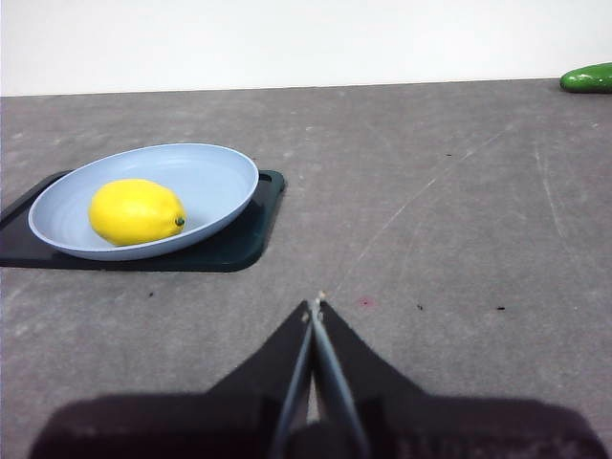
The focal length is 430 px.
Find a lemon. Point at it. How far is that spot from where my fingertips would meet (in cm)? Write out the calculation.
Where the fingertips would meet: at (317, 331), depth ≈ 12.3 cm
Lemon: at (137, 211), depth ≈ 32.6 cm
Ahead = object depth - fingertip depth = 32.6 - 12.3 = 20.3 cm
Right of the fingertips ≈ -13.4 cm
Down from the fingertips ≈ -4.2 cm
Straight-line distance = √(ahead² + right² + down²) = √(20.3² + (-13.4)² + (-4.2)²) = 24.7 cm
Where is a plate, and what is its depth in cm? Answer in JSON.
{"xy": [211, 176], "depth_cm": 44.8}
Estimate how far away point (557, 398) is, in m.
0.234
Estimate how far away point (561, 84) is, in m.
0.651
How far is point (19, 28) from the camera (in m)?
0.731
